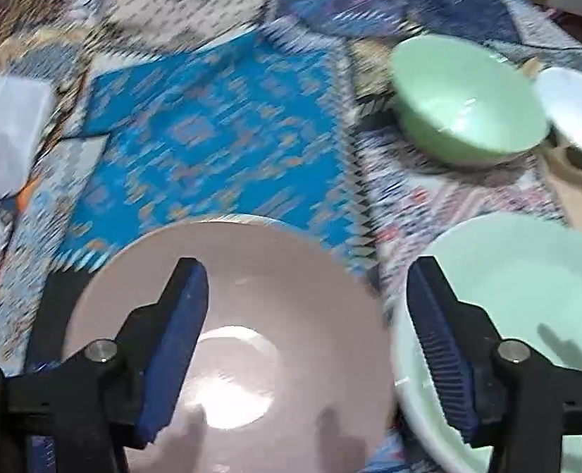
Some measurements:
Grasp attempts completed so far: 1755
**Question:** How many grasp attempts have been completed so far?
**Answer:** 1755 grasp attempts

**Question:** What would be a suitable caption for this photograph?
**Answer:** Tableware on a patchwork cloth

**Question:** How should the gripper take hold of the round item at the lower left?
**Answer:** It should grasp the item gently by its rim and keep it level while lifting.

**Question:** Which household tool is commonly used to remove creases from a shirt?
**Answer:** A clothes iron

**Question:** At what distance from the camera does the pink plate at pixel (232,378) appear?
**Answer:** 22.5 cm

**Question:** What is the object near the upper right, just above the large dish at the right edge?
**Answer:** It is a green cup or small bowl.

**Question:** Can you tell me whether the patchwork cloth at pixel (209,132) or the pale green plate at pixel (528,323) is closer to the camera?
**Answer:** the pale green plate

